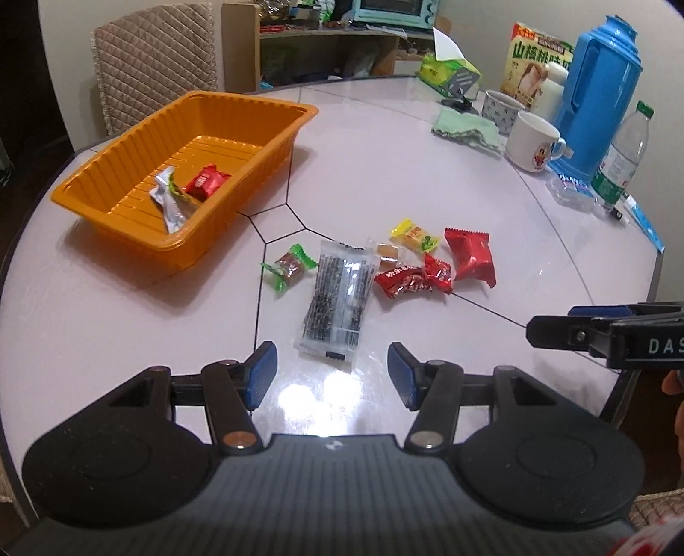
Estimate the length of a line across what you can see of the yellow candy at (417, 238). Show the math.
Actual size: about 4.4 cm
Endpoints: (397, 226), (433, 249)
Size in pixels = sqrt((433 - 397)^2 + (249 - 226)^2) = 43 px
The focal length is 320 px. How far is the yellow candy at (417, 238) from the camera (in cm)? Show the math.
Distance from the camera = focal length * actual size / size in pixels = 320 * 4.4 / 43 = 32.7 cm
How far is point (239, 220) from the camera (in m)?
0.32
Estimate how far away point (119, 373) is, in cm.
20.7
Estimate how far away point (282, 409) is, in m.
0.21
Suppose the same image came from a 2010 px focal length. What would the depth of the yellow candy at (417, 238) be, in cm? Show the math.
Distance from the camera = focal length * actual size / size in pixels = 2010 * 4.4 / 43 = 205.7 cm
